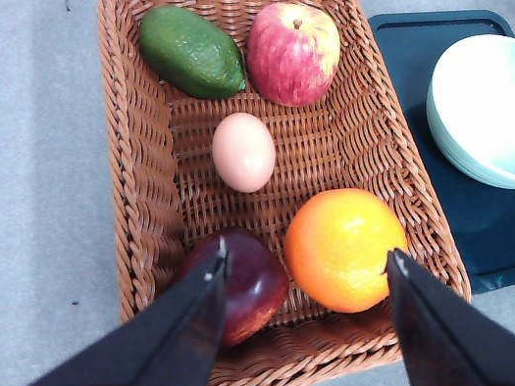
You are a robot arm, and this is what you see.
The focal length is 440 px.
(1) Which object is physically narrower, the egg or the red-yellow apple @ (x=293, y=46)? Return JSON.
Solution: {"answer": "egg"}
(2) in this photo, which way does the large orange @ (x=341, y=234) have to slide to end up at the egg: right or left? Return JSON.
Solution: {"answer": "left"}
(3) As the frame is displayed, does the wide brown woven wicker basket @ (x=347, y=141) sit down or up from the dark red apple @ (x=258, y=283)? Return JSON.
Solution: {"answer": "up"}
